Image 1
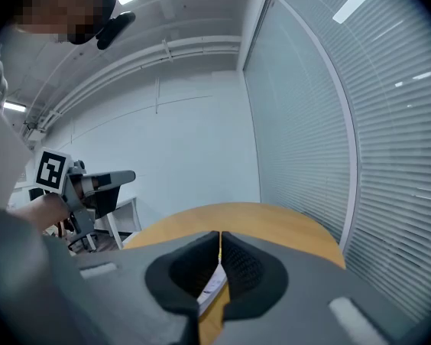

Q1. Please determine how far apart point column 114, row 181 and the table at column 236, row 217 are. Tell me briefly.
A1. About 65.3 centimeters apart.

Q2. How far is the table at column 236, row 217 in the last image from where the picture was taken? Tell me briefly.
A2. It's roughly 68.6 centimeters from the lens.

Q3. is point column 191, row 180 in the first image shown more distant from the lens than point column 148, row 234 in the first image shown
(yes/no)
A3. Yes

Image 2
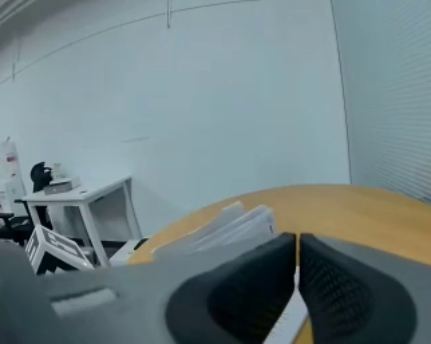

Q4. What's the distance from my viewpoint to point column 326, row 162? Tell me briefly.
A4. It's roughly 147.4 centimeters from the lens.

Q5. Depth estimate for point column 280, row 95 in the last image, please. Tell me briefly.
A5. Approximately 154.2 centimeters.

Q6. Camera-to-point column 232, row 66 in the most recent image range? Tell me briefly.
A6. Maybe 161.2 centimeters.

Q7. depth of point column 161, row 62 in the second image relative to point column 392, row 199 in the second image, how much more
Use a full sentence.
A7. Point column 161, row 62 in the second image is farther by 124.0 centimeters.

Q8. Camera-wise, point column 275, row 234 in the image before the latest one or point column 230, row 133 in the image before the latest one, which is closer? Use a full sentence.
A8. It looks like point column 275, row 234 in the image before the latest one is nearer.

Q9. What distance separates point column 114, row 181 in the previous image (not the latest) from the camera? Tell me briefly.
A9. I'd estimate 18.6 centimeters.

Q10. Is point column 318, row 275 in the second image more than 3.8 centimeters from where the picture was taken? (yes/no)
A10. Yes

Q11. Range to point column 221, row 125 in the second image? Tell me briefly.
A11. Maybe 174.0 centimeters.

